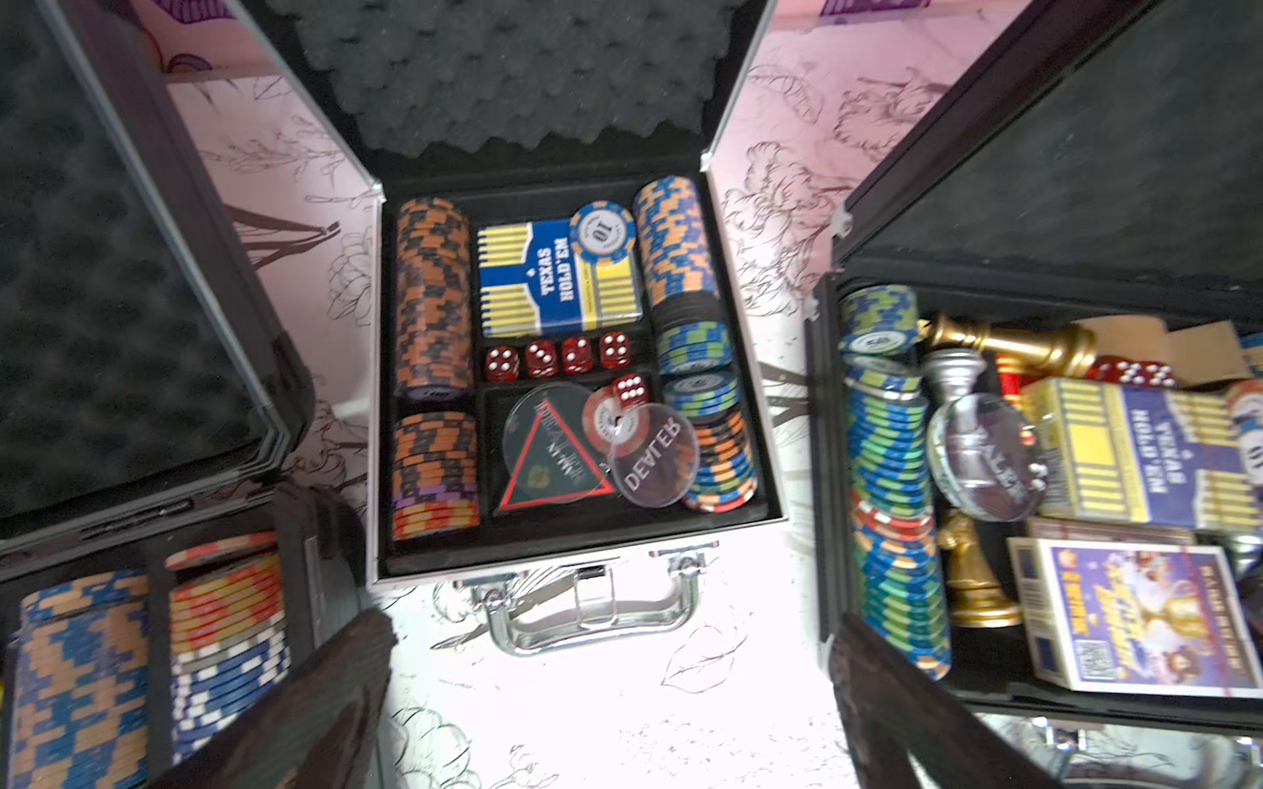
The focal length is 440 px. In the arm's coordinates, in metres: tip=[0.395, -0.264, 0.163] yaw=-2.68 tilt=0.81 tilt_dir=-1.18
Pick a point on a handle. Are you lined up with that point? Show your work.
Handle: at (587, 616)
Spot straight below the gripper: (591, 586)
Offset right in the picture ≈ -0.003 m
Offset up in the picture ≈ -0.013 m
Picture right, in the arm's axes = (cos(yaw), sin(yaw)) = (cos(-2.68), sin(-2.68)) = (-0.895, -0.445)
Picture up, in the arm's axes = (-sin(yaw), cos(yaw)) = (0.445, -0.895)
Move = offset right × picture right + offset up × picture up = -0.003 × (-0.895, -0.445) + (-0.013) × (0.445, -0.895) = (-0.003, 0.013) m
New position = tip + move = (0.395, -0.264) + (-0.003, 0.013) = (0.392, -0.251) m
Distance to move = √((-0.003)² + 0.013²) = 0.013 m
Lined up (within 0.02 m)? 0.013 < 0.02, so yes
